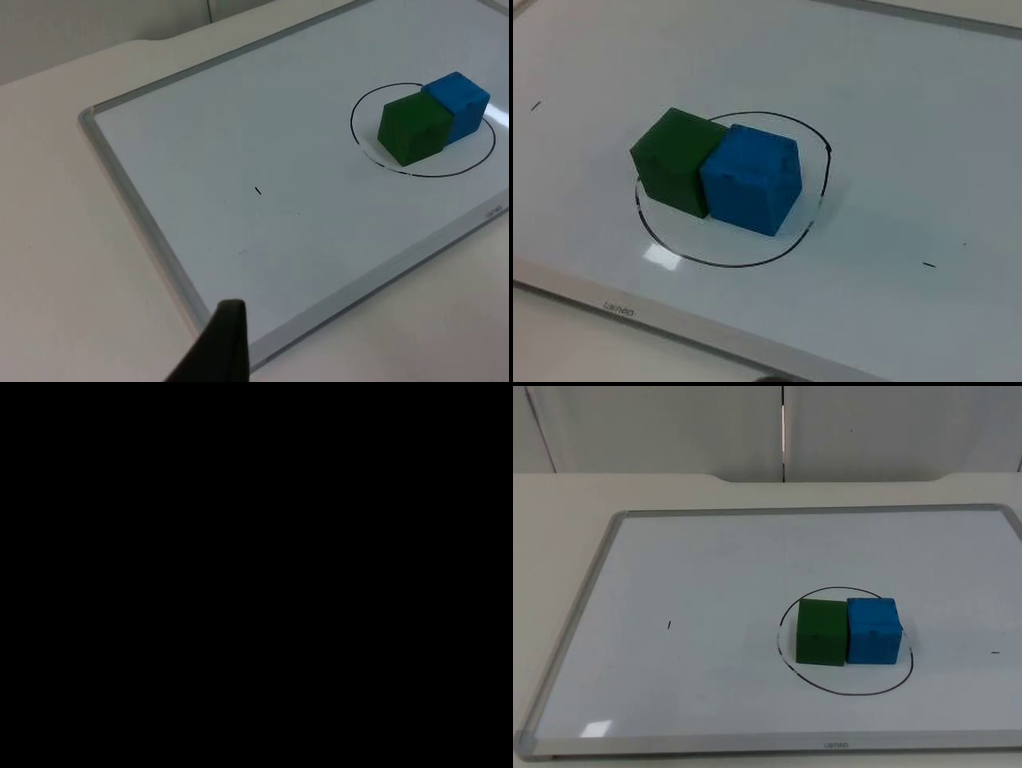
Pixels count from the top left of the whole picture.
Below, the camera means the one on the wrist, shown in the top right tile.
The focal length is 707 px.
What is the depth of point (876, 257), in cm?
46.8
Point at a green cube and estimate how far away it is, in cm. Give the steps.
Pixel: (675, 156)
Edges: (661, 202), (691, 113)
Size in the image = √((691 − 661)² + (202 − 113)²) = 94 px
Actual size ≈ 6.5 cm
Depth = focal length × actual size ÷ size in the image = 707 × 6.5 ÷ 94 = 48.9 cm
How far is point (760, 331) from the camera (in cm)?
43.6
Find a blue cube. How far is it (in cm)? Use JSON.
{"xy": [752, 181], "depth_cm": 44.9}
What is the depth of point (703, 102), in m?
0.583
